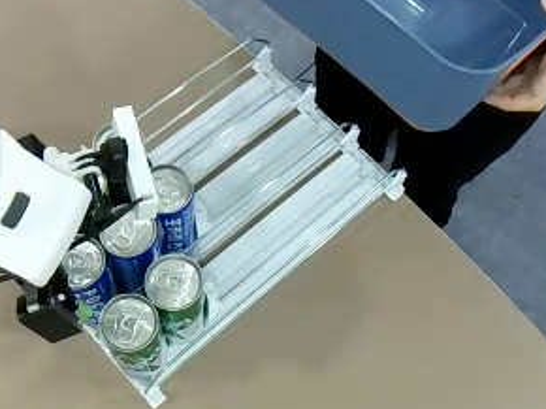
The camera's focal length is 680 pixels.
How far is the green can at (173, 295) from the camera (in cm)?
59.5
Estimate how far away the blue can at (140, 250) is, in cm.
60.3
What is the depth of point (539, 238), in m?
1.782
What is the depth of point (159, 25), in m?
0.831
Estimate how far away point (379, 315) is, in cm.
73.5
